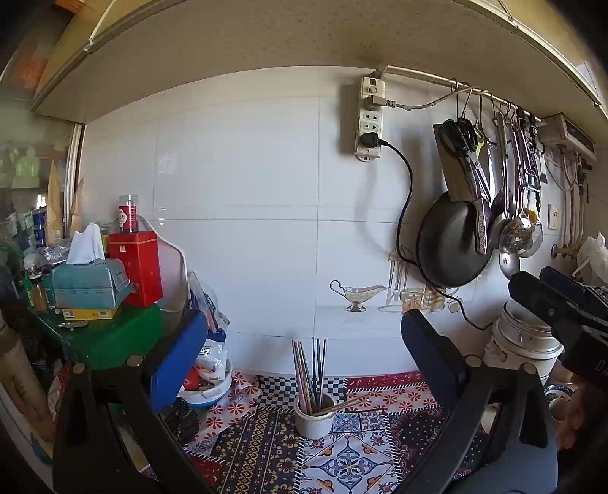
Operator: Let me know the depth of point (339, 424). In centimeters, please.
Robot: 43.0
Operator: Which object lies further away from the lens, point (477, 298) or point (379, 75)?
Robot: point (477, 298)
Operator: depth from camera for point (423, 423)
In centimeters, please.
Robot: 38.8
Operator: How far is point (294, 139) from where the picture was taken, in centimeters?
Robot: 48.1
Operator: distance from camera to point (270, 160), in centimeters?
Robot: 49.3
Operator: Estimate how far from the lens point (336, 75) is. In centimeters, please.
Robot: 44.7
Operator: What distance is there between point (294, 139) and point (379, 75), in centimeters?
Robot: 25.1
